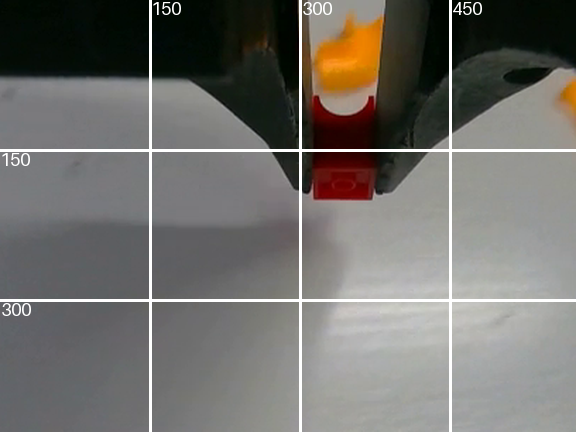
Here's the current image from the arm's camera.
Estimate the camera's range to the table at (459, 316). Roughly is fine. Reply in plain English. The range from the camera to the table at (459, 316) is 16 centimeters.
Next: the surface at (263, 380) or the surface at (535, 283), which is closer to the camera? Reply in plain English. Between the surface at (263, 380) and the surface at (535, 283), the one closer to the camera is the surface at (263, 380).
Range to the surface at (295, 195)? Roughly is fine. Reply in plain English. The distance between the camera and the surface at (295, 195) comes out to 18 centimeters.
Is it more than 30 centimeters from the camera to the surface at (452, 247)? No
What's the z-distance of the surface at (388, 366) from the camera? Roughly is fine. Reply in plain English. Looking through the camera, the surface at (388, 366) is about 15 centimeters away.
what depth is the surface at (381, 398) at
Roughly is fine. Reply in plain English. The range from the camera to the surface at (381, 398) is 14 centimeters.
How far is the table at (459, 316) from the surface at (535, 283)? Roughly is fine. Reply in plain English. The segment joining the table at (459, 316) and the surface at (535, 283) has a length of 3 centimeters.
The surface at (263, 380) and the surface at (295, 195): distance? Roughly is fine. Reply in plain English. The vector from the surface at (263, 380) to the surface at (295, 195) has a length of 6 centimeters.
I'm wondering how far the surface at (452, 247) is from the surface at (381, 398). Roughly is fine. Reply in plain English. The distance separating the surface at (381, 398) and the surface at (452, 247) is roughly 6 centimeters.
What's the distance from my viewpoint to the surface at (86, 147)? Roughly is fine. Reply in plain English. The depth of the surface at (86, 147) is 17 centimeters.
